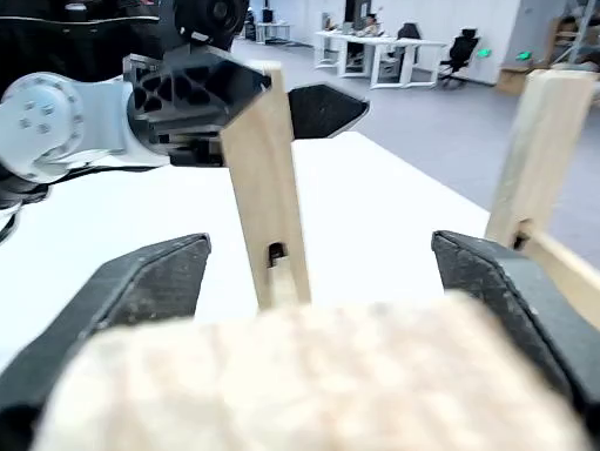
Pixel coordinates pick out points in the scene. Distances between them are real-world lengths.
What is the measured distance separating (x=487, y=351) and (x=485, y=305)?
0.042 feet

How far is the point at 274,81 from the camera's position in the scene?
163mm

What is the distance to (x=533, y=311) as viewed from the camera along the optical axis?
6.0 cm

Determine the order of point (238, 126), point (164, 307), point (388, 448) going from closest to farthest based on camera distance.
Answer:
point (388, 448) → point (164, 307) → point (238, 126)

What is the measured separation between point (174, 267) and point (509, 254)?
0.239 ft

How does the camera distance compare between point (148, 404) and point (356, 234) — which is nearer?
point (148, 404)

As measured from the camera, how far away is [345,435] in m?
0.05

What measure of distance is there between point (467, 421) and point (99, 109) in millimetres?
268

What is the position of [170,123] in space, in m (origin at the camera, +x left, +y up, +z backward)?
(0.062, 0.049, -0.173)

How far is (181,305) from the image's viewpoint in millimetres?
90

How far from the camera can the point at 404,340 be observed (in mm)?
63

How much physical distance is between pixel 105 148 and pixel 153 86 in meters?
0.10

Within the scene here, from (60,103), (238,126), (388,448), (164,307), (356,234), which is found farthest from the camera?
(356,234)

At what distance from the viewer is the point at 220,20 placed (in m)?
0.19

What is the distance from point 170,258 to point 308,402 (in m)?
0.05

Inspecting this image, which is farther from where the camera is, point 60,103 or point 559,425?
point 60,103

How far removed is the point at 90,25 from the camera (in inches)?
9.48

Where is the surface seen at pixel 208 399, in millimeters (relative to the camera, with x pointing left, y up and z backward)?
(14, -26, -54)

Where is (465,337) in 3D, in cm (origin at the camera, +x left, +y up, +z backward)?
(-3.0, -2.0, -6.3)

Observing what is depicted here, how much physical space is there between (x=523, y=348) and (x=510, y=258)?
0.057ft

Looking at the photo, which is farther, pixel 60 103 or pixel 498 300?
pixel 60 103

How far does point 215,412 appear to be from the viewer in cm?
5.2

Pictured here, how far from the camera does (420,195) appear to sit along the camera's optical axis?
2.072 feet
